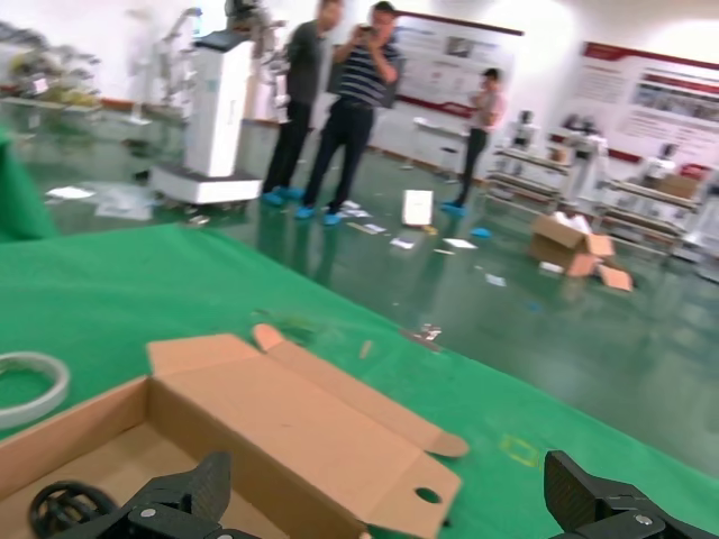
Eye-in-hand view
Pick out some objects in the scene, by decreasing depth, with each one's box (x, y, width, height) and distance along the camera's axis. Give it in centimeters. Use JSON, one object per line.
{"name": "white wall poster", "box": [397, 12, 125, 105], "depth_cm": 573.1}
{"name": "open brown cardboard box", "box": [657, 174, 44, 25], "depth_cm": 502.1}
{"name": "white wall poster", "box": [557, 43, 162, 128], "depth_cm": 497.4}
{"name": "open brown cardboard box", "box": [529, 214, 102, 77], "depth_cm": 383.2}
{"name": "white robot pedestal", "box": [149, 30, 113, 174], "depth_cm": 302.8}
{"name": "white paper sheet", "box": [46, 186, 49, 14], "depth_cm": 271.0}
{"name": "white paper sheet", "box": [95, 203, 58, 18], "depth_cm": 270.3}
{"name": "open brown cardboard box", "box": [0, 326, 467, 213], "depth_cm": 38.6}
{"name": "white tape roll", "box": [0, 351, 70, 79], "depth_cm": 37.2}
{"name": "black coiled cable", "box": [29, 481, 89, 58], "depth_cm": 31.3}

